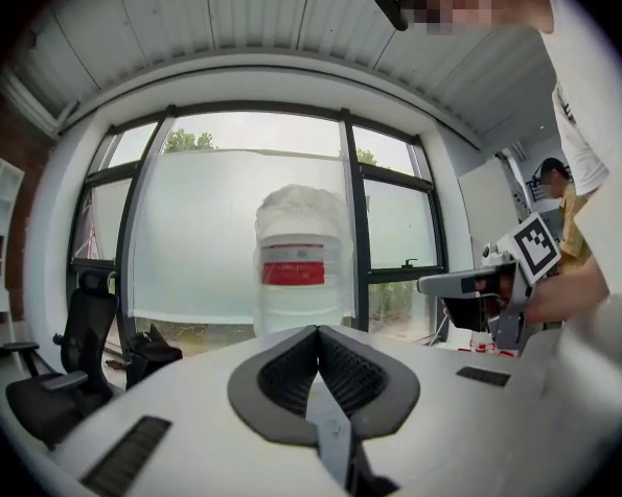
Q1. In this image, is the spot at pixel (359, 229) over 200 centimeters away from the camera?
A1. no

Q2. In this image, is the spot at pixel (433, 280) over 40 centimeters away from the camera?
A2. no

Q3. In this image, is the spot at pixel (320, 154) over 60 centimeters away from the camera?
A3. yes

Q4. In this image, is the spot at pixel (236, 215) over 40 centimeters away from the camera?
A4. yes

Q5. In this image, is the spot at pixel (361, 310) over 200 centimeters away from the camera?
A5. no

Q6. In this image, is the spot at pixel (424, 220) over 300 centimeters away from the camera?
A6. no

